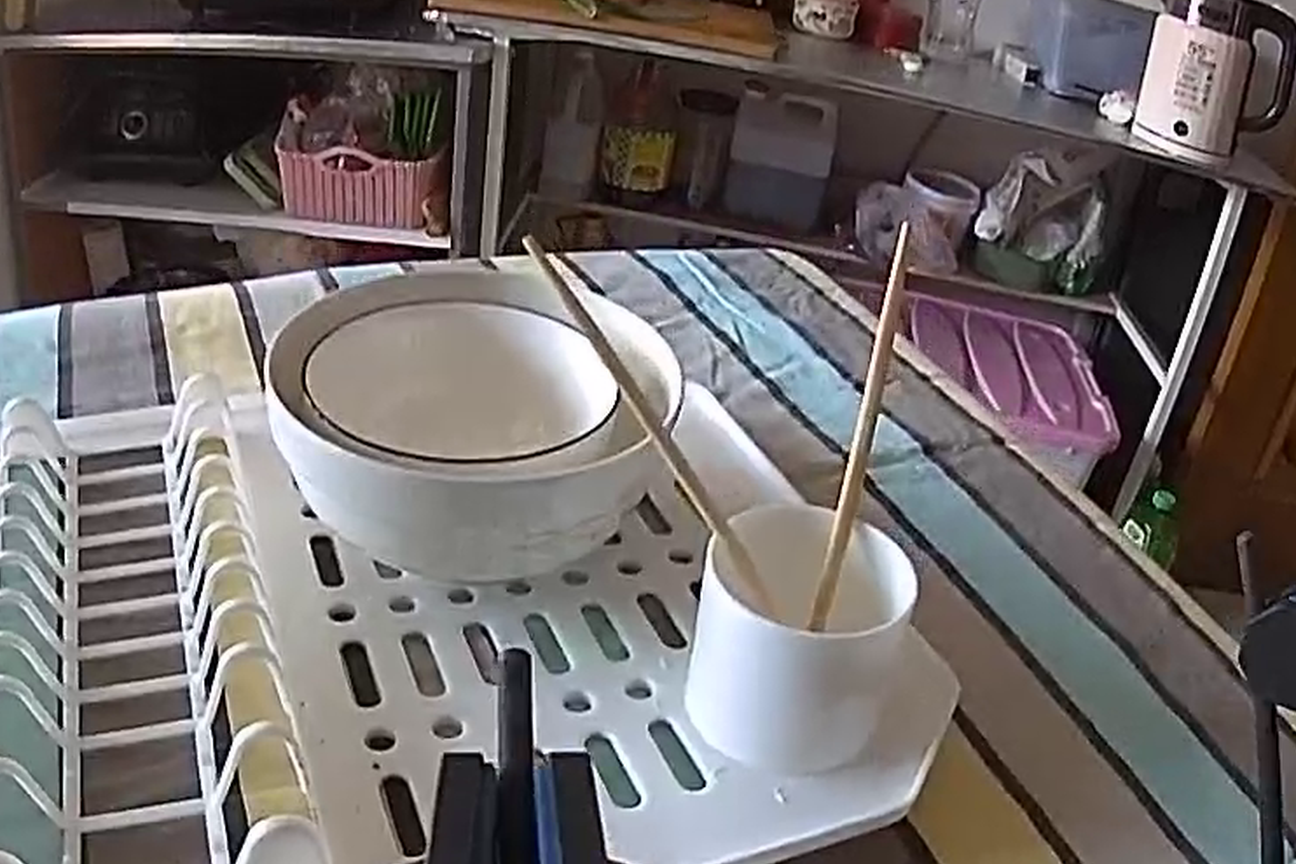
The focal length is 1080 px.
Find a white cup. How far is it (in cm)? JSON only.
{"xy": [792, 700], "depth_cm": 31.6}
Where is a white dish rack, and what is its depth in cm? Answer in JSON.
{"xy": [121, 716], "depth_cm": 33.8}
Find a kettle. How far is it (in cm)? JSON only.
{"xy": [1199, 61], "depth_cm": 107.7}
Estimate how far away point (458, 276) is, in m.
0.453
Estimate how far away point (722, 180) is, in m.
1.617
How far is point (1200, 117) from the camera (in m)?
1.110
